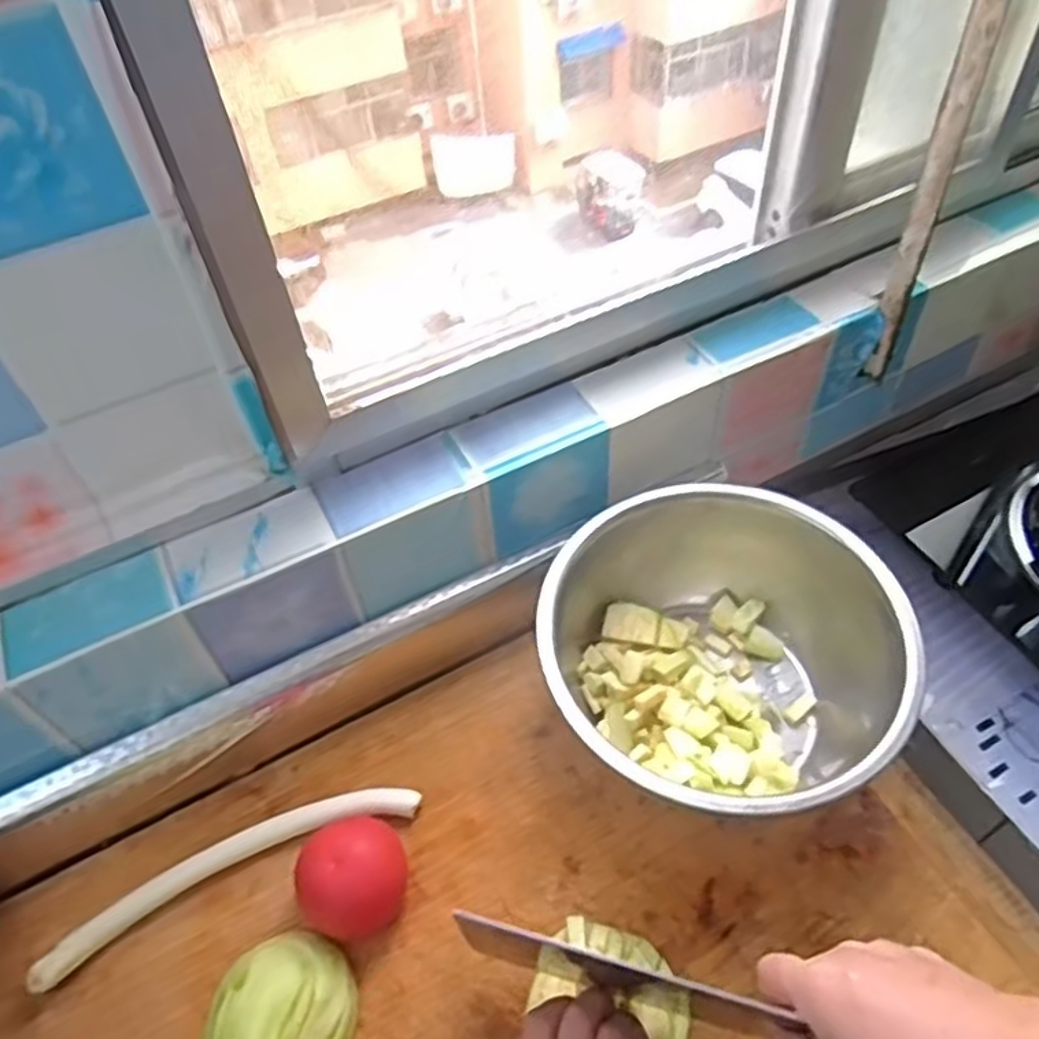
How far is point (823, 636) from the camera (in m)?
0.51
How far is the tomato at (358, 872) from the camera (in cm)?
51.5
